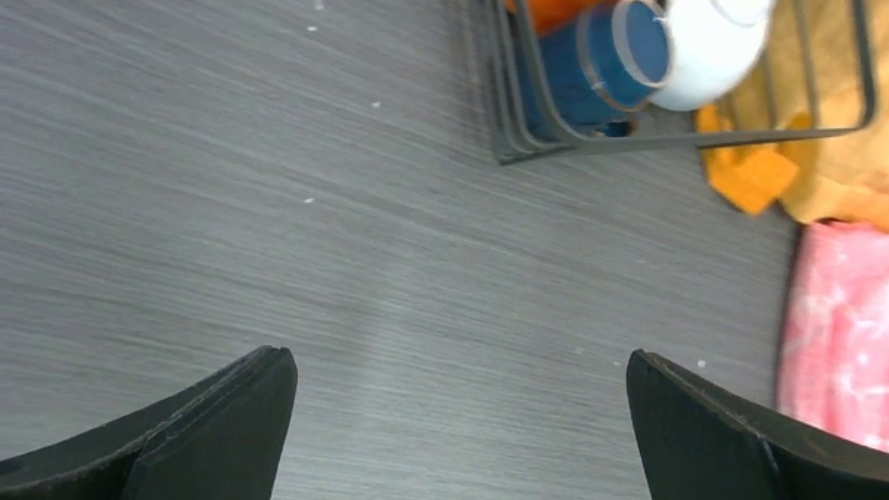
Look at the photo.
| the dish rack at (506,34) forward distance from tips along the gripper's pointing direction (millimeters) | 243 |
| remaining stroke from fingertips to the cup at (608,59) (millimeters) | 202 |
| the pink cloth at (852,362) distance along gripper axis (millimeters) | 167 |
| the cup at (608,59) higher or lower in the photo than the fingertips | higher |
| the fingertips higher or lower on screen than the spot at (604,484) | higher |
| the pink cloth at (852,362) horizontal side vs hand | right |
